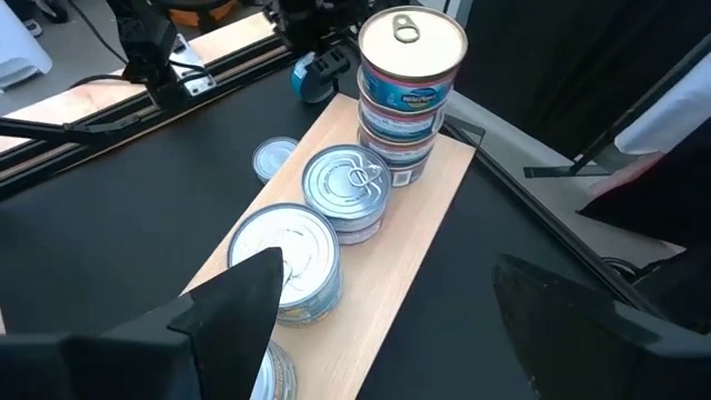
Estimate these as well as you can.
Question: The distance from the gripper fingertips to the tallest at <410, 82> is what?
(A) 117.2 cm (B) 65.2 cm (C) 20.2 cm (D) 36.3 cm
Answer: C

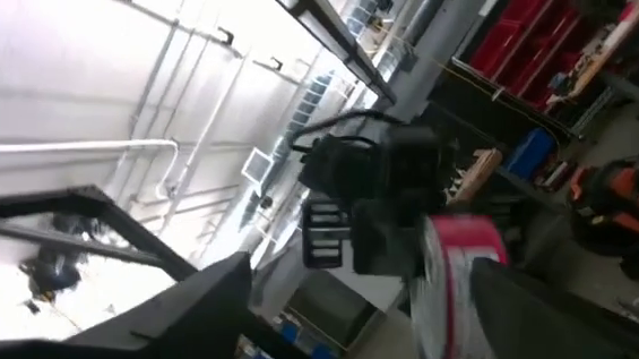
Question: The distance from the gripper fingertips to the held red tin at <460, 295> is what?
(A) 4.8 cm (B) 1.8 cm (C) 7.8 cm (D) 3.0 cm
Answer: C

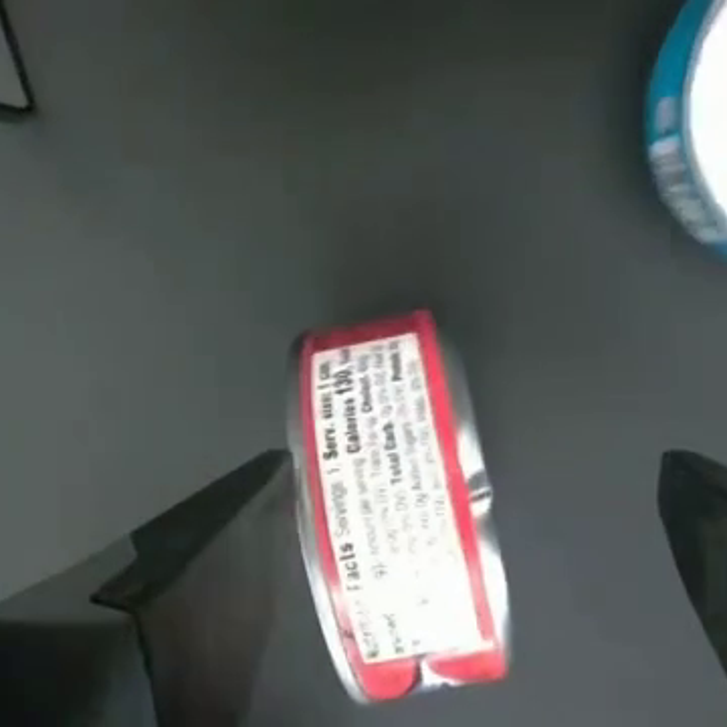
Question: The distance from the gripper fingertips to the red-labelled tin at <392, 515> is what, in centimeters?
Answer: 1.5 cm

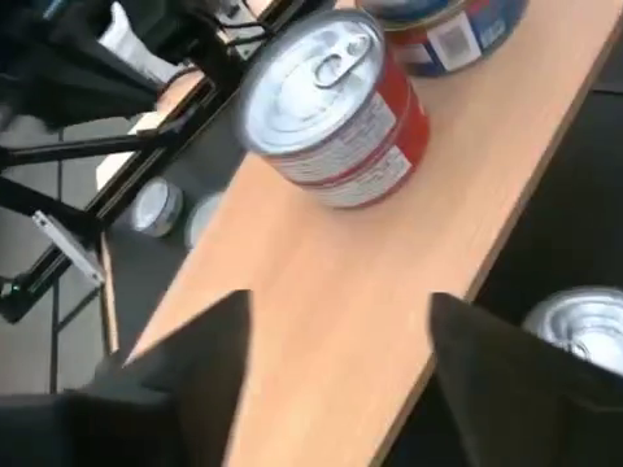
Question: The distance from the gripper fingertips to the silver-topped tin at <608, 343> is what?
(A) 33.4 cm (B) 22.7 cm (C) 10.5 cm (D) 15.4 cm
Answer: B

